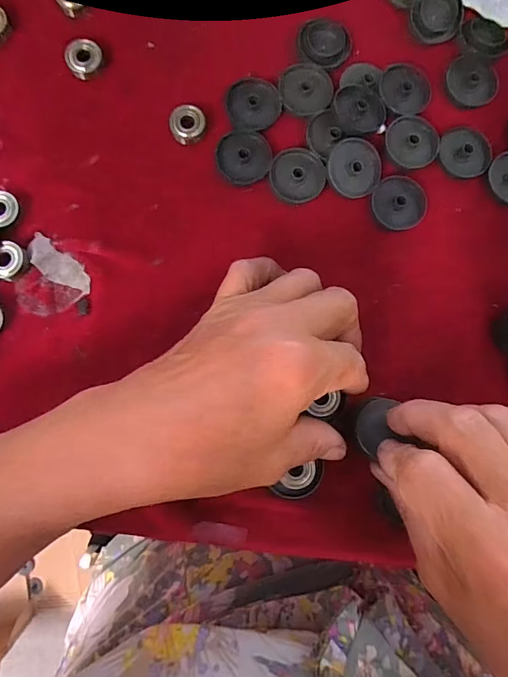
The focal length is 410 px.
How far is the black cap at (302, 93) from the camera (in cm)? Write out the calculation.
Endpoints: (278, 89), (333, 89)
Actual span ≈ 3.4 cm
Span in the image = 333 - 278 = 55 px
Depth = focal length × actual span / span in the image = 410 × 3.4 / 55 = 25.3 cm
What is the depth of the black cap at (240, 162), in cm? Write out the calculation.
Endpoints: (215, 159), (272, 159)
Actual span ≈ 3.4 cm
Span in the image = 272 - 215 = 57 px
Depth = focal length × actual span / span in the image = 410 × 3.4 / 57 = 24.5 cm
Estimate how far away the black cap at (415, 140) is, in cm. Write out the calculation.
Endpoints: (384, 143), (439, 143)
Actual span ≈ 3.4 cm
Span in the image = 439 - 384 = 55 px
Depth = focal length × actual span / span in the image = 410 × 3.4 / 55 = 25.3 cm
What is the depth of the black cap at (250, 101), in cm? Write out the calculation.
Endpoints: (225, 104), (281, 104)
Actual span ≈ 3.4 cm
Span in the image = 281 - 225 = 56 px
Depth = focal length × actual span / span in the image = 410 × 3.4 / 56 = 24.9 cm
